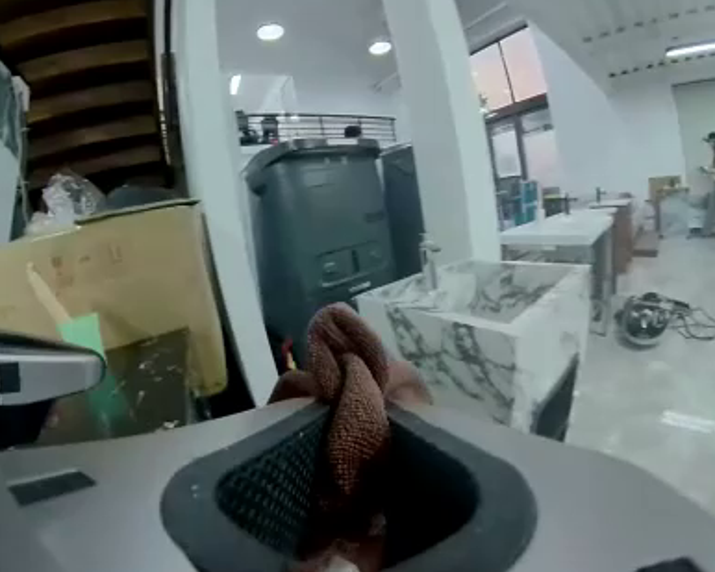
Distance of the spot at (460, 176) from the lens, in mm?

around 978mm

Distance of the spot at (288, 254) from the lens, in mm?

around 1014mm

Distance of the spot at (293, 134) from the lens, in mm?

around 5501mm

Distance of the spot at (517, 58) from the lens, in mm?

around 4392mm

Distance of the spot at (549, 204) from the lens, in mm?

around 4568mm

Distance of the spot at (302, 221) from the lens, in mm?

around 995mm

